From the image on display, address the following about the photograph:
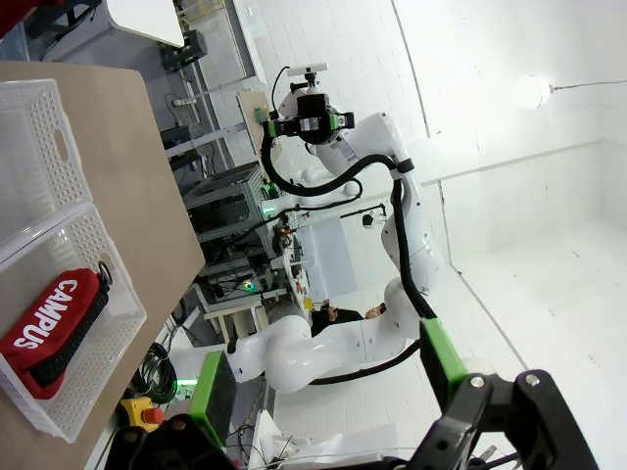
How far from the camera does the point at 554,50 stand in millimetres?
3112

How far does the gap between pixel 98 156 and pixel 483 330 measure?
3.553 m

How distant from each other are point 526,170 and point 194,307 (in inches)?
157.21

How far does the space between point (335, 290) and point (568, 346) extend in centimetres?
238.2

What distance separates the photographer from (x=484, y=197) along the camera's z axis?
3.998 m

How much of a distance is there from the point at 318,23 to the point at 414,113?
1419 millimetres

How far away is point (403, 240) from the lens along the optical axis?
0.716 m

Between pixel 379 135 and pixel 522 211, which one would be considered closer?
pixel 379 135

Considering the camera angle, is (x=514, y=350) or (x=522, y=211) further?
(x=522, y=211)

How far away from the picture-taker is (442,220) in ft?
13.582

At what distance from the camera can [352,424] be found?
282.7 cm

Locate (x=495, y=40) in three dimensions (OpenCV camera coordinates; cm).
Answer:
(203.1, -223.4, 317.7)

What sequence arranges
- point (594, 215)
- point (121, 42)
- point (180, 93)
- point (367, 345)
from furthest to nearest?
point (594, 215) → point (180, 93) → point (121, 42) → point (367, 345)

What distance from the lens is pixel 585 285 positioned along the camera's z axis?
3084mm

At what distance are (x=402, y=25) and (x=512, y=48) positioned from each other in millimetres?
1330

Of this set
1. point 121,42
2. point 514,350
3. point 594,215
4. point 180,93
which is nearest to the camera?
point 121,42

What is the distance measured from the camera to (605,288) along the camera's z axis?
2880mm

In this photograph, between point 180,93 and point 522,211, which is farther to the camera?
point 522,211

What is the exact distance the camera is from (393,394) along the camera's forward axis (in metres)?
2.966

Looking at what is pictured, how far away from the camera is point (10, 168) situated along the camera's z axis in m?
0.371

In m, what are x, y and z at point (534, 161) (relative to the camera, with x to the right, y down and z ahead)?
(2.727, -0.980, 3.744)

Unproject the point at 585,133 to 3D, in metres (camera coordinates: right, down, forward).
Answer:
(3.531, -1.388, 3.516)

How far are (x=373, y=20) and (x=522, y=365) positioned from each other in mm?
3676
